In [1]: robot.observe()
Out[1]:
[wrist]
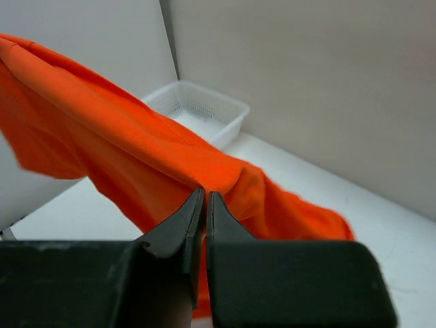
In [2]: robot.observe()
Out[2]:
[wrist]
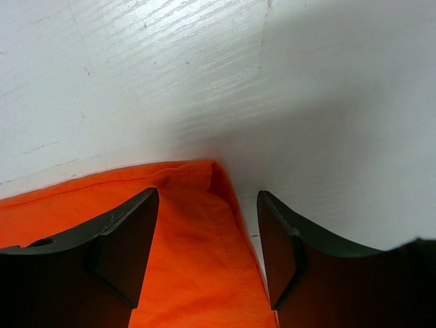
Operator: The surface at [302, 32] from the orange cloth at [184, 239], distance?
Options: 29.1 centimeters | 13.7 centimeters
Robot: 13.7 centimeters
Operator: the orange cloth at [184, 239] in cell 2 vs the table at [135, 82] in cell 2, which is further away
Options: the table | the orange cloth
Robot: the orange cloth
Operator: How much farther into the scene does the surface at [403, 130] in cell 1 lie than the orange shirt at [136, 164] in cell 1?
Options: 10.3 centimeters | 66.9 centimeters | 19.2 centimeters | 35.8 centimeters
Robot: 35.8 centimeters
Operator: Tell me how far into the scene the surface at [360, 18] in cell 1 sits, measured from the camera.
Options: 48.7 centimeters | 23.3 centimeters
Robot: 48.7 centimeters
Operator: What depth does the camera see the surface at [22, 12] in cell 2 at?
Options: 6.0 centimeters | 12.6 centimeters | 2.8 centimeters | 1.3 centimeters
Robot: 12.6 centimeters
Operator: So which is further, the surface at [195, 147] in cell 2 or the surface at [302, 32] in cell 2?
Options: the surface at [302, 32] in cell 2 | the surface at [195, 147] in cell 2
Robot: the surface at [195, 147] in cell 2
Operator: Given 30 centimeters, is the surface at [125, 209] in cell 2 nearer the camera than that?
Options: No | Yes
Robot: Yes
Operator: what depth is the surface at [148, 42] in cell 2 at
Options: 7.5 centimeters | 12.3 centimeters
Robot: 12.3 centimeters
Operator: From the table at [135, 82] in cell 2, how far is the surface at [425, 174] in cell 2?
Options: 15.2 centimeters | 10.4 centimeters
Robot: 15.2 centimeters
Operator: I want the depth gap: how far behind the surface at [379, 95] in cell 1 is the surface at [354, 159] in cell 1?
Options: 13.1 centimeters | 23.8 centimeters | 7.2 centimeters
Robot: 13.1 centimeters
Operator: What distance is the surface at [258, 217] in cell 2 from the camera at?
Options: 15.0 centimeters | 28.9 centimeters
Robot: 15.0 centimeters
